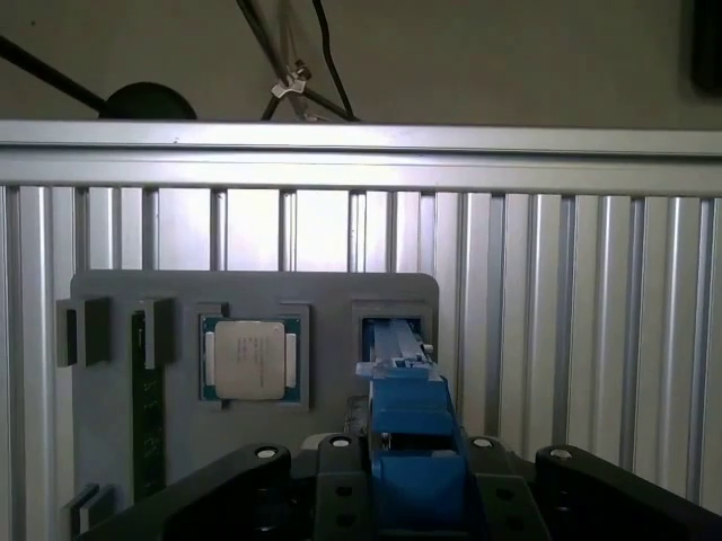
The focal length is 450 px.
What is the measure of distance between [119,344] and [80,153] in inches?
4.33

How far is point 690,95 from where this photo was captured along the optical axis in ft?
3.44

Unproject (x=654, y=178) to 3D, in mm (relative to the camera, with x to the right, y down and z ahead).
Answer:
(170, -57, 255)

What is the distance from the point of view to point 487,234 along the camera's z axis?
25.5 centimetres

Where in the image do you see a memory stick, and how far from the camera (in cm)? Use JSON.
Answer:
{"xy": [141, 407], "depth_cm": 23.1}

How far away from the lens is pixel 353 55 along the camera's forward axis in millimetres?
1031

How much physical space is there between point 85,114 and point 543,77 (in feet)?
3.55

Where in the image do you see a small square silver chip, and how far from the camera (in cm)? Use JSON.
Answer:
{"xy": [249, 358], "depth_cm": 23.4}

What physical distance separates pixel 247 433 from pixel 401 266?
4.95 inches

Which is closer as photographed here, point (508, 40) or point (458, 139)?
point (458, 139)

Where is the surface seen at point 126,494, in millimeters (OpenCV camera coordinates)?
(-129, 120, 243)

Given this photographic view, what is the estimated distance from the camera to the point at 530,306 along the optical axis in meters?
0.26

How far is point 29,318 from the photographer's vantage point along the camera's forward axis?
25.3 centimetres

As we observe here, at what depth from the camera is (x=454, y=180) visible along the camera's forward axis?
253 millimetres

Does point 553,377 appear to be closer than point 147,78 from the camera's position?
Yes

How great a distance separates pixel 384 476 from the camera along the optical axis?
0.10 meters

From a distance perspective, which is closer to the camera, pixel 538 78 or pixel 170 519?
pixel 170 519

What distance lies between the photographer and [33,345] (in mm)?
253

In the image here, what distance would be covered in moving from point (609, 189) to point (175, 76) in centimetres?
105.2
